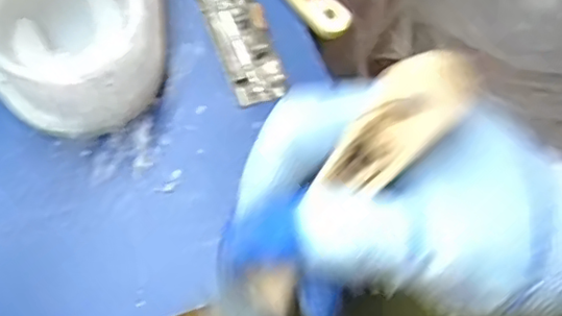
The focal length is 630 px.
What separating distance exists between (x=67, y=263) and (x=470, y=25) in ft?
2.967

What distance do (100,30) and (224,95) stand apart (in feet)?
0.268

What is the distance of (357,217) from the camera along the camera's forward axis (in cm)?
19.1

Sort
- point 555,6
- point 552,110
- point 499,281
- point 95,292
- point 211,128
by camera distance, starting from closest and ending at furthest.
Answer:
point 499,281, point 95,292, point 211,128, point 555,6, point 552,110

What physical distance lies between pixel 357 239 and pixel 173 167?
19.0 centimetres

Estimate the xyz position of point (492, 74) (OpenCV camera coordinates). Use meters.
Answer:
(0.349, -0.140, 1.105)

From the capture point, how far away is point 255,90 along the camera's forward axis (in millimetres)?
377

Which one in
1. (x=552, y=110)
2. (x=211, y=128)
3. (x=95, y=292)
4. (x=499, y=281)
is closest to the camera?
(x=499, y=281)

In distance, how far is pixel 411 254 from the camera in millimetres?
185

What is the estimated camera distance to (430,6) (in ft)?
3.823

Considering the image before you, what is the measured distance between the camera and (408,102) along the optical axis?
0.584ft

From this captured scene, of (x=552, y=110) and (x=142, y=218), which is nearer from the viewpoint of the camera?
(x=142, y=218)

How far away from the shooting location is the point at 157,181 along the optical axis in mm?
354

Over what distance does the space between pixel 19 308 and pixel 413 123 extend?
0.241 metres

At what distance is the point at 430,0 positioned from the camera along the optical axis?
1172 millimetres

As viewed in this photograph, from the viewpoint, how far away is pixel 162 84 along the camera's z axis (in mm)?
381

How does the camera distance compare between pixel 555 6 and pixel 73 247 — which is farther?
pixel 555 6

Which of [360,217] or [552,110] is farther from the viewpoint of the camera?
[552,110]

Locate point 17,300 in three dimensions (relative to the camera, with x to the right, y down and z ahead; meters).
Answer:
(-0.140, 0.076, 0.324)

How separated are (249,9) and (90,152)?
0.132m

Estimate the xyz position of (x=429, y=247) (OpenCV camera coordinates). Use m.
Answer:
(0.041, 0.025, 0.185)

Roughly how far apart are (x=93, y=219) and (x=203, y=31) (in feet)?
0.452

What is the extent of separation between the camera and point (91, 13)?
0.358 meters
